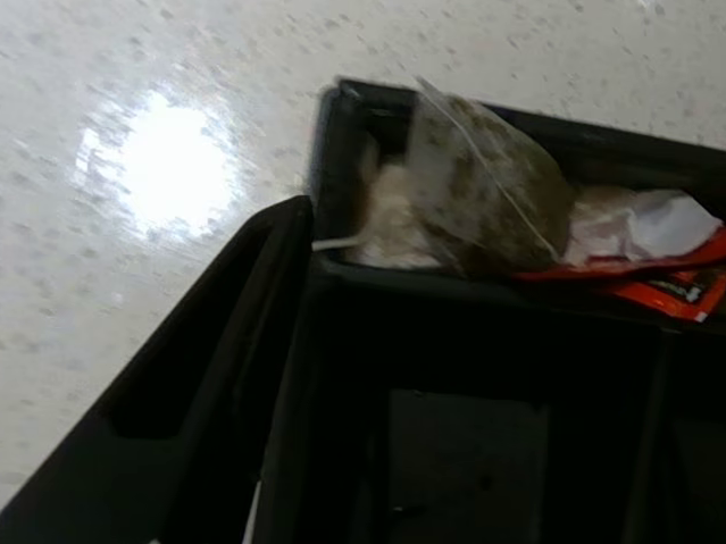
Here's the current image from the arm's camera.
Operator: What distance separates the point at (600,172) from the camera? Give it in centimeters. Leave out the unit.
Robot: 15.8
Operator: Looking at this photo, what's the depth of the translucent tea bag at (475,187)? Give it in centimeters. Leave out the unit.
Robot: 14.0
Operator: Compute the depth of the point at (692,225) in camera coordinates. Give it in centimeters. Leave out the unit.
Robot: 15.3
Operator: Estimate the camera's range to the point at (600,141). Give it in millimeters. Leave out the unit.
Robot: 154
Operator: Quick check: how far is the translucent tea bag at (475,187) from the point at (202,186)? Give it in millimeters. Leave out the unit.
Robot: 126
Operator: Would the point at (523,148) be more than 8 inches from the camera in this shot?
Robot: no
